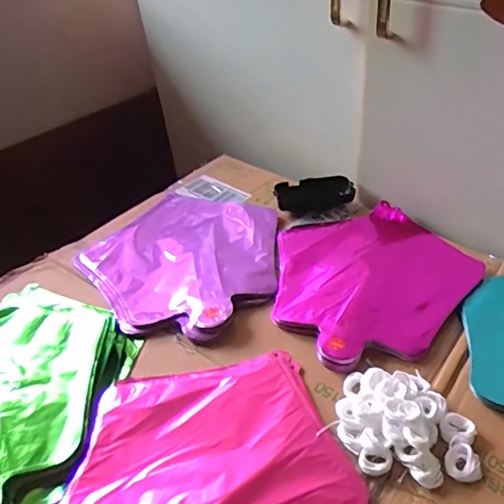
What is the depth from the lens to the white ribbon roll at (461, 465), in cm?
40.3
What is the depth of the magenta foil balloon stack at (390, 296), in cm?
57.5
